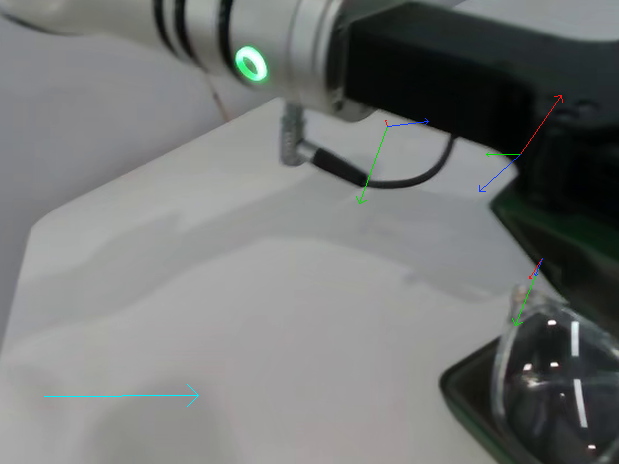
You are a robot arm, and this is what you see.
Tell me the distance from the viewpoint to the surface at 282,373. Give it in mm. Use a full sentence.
In camera coordinates, the surface at 282,373 has a depth of 330 mm.
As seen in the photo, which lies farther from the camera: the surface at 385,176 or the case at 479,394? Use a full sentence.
Looking at the surface at 385,176 and the case at 479,394, the one further back is the surface at 385,176.
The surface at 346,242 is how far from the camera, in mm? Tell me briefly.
The surface at 346,242 is at a depth of 402 mm.
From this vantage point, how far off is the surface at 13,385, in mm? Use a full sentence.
The z-distance from the camera to the surface at 13,385 is 415 mm.
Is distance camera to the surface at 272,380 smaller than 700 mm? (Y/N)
Y
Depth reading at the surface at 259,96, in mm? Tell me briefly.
The surface at 259,96 sits 661 mm from the camera.
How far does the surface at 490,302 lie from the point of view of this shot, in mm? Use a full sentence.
The z-distance from the camera to the surface at 490,302 is 315 mm.
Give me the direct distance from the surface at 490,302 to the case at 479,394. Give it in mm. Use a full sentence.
As the crow flies, the surface at 490,302 to the case at 479,394 is 72 mm.
